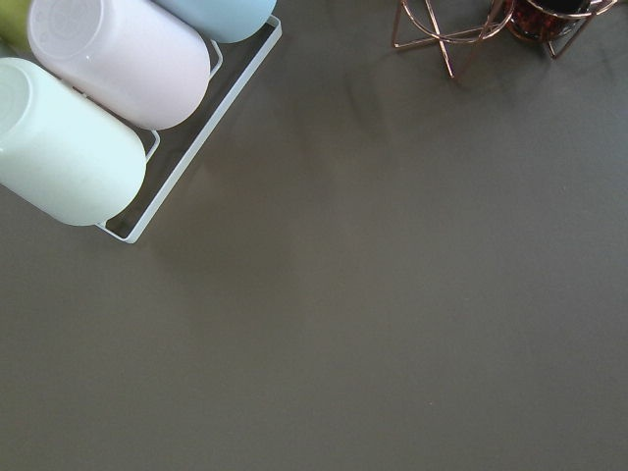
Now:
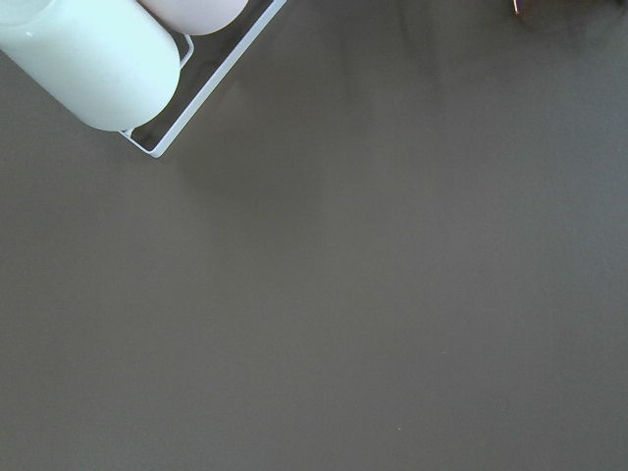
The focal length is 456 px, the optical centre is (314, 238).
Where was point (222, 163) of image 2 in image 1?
[195, 242]
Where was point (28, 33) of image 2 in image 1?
[0, 149]
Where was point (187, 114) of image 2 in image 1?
[158, 200]
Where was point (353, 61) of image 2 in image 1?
[309, 135]
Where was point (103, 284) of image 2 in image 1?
[86, 374]
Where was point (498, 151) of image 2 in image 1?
[454, 202]
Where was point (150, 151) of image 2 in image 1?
[125, 238]
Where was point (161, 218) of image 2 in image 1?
[140, 302]
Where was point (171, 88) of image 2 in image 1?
[138, 181]
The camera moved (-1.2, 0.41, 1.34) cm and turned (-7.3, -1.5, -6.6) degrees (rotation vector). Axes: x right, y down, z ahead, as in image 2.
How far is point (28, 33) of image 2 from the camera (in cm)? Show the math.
Same point in image 1: (0, 149)
Lens distortion: small
Corrected for the turn = (0, 149) rotated by (7.3, 1.5, 6.6) degrees = (21, 53)
Shift in y = 53 − 33 = 20 px
Pixels from centre = 53 − 238 = -185 px
Depth = (focal length × move down − pixels from centre × move ahead) ÷ shift = (456 × 0.41 − (-185) × 1.34) ÷ 20 = (186.96 − (-247.9)) ÷ 20 = 434.86 ÷ 20 = 21.7 cm
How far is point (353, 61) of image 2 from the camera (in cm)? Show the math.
Same point in image 1: (309, 135)
Lens distortion: small
Corrected for the turn = (309, 135) rotated by (7.3, 1.5, 6.6) degrees = (337, 73)
Shift in x = 337 − 353 = -16 px
Pixels from centre = 337 − 314 = 23 px
Depth = (focal length × move right − pixels from centre × move ahead) ÷ shift = (456 × (-1.2) − 23 × 1.34) ÷ (-16) = (-547.2 − 30.82) ÷ (-16) = -578.02 ÷ (-16) = 36.1 cm
